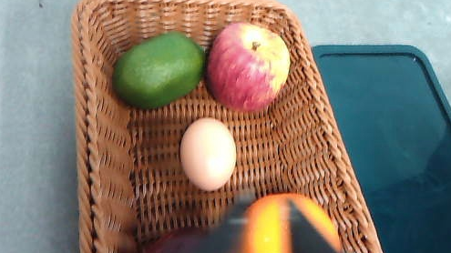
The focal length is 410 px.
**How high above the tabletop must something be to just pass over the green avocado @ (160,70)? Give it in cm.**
Approximately 6.8 centimeters

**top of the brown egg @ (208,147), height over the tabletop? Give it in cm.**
Approximately 5.0 centimeters

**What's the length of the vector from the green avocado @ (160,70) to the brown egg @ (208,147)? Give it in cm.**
Approximately 7.1 centimeters

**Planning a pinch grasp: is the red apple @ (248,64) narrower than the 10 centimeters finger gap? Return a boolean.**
True

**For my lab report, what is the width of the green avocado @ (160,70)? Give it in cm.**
Approximately 5.2 centimeters

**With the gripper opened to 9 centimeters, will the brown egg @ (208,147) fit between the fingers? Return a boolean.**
True

